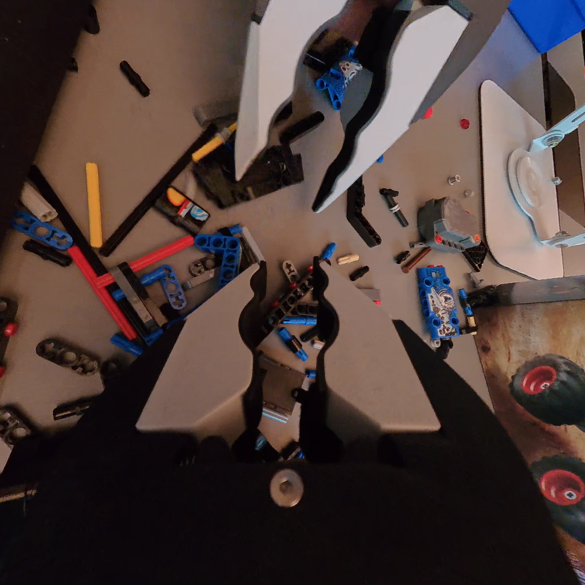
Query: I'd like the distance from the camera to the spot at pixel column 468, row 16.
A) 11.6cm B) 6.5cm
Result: A) 11.6cm
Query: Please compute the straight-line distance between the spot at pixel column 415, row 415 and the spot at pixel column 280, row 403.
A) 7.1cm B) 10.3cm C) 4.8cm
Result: B) 10.3cm
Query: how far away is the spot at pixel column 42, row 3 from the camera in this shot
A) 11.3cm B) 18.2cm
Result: A) 11.3cm
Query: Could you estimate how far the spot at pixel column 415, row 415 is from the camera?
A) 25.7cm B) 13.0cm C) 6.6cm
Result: C) 6.6cm
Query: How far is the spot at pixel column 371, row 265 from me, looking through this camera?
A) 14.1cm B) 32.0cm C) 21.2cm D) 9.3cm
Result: C) 21.2cm
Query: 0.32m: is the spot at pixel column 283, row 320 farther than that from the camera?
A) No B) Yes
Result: A) No
